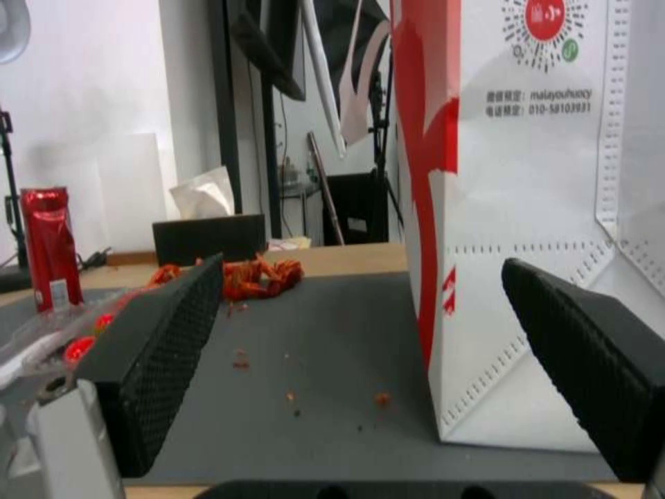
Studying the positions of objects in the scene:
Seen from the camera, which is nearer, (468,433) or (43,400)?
(43,400)

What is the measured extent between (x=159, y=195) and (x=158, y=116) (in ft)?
0.48

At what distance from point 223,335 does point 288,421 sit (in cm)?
18.5

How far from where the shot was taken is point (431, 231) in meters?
0.23

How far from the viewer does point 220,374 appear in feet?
1.12

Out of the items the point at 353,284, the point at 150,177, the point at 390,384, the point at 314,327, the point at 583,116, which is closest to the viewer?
the point at 583,116

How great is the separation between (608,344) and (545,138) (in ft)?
0.48

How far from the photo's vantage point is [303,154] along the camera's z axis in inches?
112.26

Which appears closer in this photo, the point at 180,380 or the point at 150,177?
the point at 180,380

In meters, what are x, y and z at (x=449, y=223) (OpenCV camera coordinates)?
(0.071, -0.012, 0.205)

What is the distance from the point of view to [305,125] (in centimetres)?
282.7

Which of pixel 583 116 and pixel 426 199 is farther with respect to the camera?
pixel 426 199

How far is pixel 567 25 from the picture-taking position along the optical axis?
0.609 feet

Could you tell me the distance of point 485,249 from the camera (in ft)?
0.67

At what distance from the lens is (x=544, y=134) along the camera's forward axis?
0.19 meters

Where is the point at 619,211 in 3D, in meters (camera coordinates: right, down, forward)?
(0.168, -0.017, 0.195)

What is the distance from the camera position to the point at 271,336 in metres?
0.41

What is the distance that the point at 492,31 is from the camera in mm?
189

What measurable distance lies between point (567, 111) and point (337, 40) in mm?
1216

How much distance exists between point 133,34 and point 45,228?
0.48 m

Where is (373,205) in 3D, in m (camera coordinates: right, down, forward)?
(0.308, -0.255, 2.609)

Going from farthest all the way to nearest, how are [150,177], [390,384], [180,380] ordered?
[150,177]
[390,384]
[180,380]
